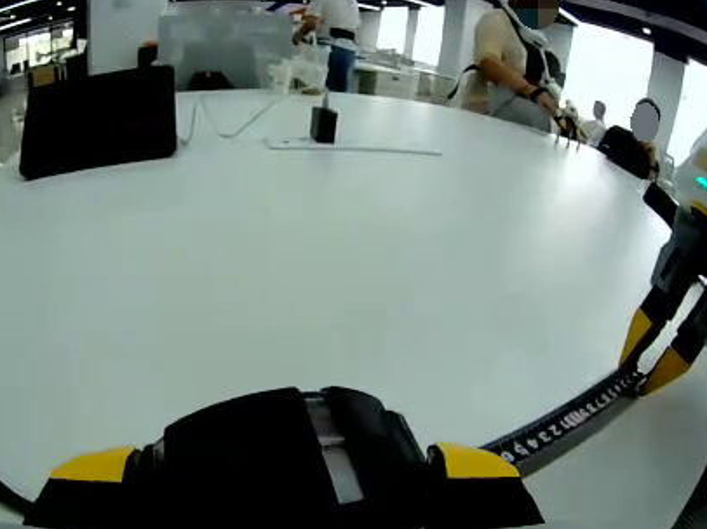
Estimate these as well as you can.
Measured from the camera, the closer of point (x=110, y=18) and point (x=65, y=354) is point (x=65, y=354).
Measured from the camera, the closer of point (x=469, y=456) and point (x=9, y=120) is point (x=469, y=456).
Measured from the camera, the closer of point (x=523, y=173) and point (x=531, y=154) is point (x=523, y=173).
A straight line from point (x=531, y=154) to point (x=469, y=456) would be 960 mm long.
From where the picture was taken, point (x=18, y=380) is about 139 mm away.
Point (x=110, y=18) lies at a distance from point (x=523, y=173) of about 5399 mm.
